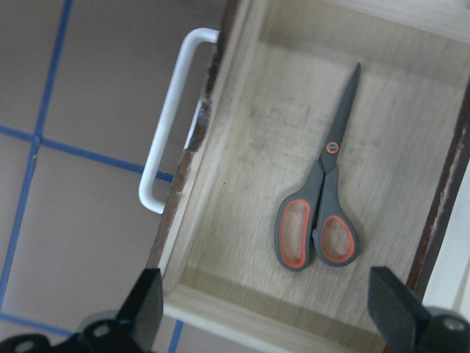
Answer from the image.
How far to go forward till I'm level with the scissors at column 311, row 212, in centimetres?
14.9 centimetres.
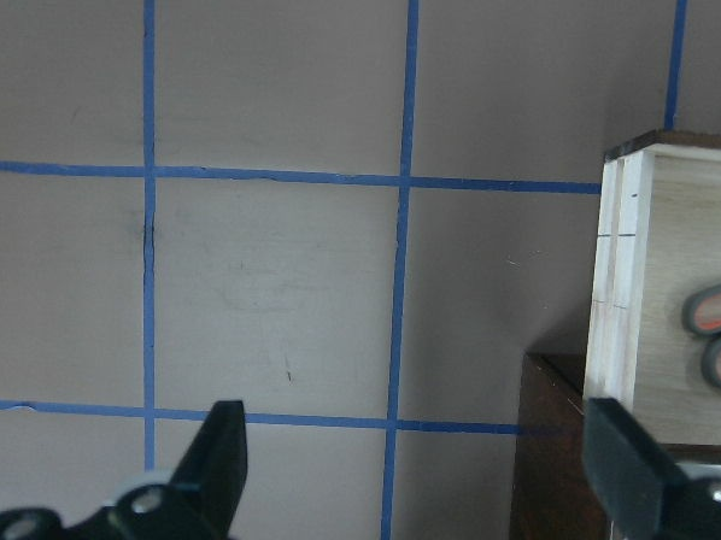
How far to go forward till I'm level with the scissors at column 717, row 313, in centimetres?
25.2 centimetres.
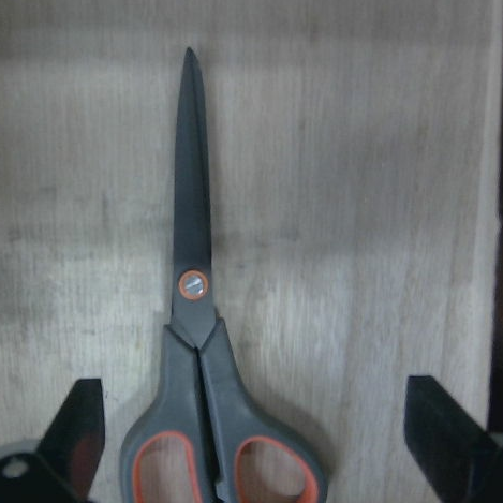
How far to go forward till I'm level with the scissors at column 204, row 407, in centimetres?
2.6 centimetres.
